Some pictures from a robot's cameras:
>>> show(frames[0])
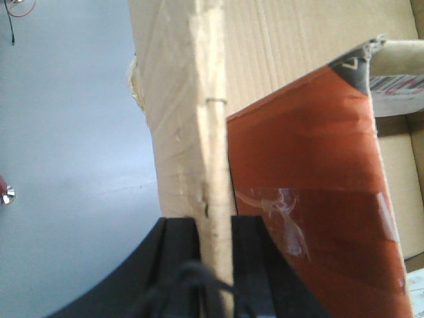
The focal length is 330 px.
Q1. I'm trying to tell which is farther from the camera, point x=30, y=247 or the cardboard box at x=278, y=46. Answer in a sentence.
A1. The more distant is point x=30, y=247.

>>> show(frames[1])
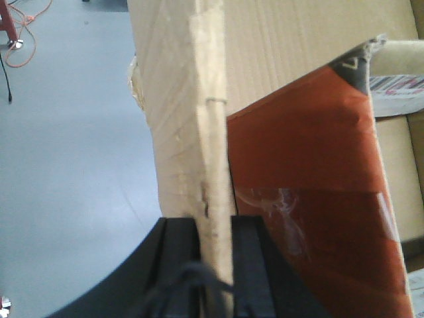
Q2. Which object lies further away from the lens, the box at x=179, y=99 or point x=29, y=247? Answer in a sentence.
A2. The more distant is point x=29, y=247.

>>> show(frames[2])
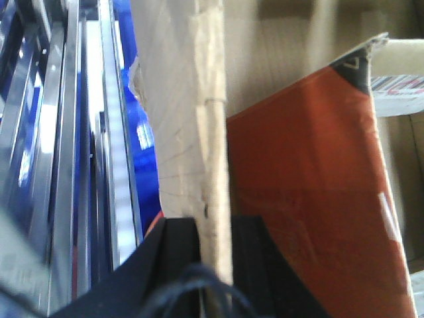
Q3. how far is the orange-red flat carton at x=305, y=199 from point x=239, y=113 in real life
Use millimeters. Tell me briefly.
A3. Somewhere around 96mm.

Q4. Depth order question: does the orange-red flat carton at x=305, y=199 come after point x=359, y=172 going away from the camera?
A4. Yep

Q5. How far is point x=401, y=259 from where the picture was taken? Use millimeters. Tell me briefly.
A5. 143mm, roughly.

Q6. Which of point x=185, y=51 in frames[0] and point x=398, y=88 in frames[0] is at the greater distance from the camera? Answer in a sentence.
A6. Point x=398, y=88 in frames[0] sits farther back.

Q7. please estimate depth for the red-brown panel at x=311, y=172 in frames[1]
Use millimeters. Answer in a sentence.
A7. I'd estimate 154mm.

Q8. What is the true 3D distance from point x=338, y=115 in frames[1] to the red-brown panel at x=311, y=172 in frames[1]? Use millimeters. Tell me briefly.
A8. 36mm

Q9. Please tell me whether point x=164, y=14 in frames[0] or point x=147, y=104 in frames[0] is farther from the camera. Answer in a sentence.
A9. My answer is point x=147, y=104 in frames[0].

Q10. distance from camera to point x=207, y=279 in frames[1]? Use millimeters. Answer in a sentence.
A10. Its depth is about 84mm.

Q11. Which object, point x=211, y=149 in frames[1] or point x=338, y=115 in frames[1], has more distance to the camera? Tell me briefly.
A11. Farther: point x=338, y=115 in frames[1]

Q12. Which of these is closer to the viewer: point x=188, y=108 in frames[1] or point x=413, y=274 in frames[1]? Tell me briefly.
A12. Point x=188, y=108 in frames[1], by the look of it.

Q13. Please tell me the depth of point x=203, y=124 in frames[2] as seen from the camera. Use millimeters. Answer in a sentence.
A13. It's roughly 85mm from the lens.

